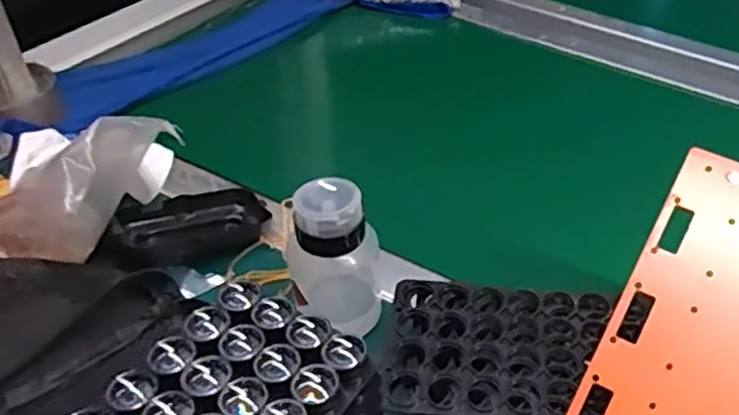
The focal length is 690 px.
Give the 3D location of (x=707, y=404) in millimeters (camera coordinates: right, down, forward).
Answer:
(183, 107, 348)

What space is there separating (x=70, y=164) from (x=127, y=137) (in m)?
0.047

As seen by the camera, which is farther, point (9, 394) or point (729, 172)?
point (9, 394)

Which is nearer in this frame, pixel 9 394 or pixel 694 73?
pixel 9 394

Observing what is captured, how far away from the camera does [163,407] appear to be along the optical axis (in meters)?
0.341

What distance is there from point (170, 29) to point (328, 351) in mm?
653

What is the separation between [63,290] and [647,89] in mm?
641

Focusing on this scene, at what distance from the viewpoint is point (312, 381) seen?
1.132ft

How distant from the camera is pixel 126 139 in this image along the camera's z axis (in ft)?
1.664

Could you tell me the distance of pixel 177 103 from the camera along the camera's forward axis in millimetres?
782

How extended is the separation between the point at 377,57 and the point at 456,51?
0.346 feet

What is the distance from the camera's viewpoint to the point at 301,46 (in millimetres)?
909

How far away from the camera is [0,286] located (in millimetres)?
508

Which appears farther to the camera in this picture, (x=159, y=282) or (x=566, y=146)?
(x=566, y=146)

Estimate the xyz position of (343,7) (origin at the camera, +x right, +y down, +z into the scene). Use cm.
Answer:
(-3.0, -25.7, 89.5)

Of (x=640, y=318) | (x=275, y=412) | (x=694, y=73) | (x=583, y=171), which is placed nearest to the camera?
(x=275, y=412)

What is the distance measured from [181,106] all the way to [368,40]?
26.1cm

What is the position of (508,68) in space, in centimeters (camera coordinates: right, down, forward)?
(18.4, -18.3, 88.4)

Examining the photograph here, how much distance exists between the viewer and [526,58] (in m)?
0.864

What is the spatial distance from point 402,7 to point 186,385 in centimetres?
65.9

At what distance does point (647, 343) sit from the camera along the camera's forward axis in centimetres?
37.1

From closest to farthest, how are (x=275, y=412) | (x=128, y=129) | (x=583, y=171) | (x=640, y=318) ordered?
(x=275, y=412) < (x=640, y=318) < (x=128, y=129) < (x=583, y=171)

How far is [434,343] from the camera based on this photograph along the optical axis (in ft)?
1.413
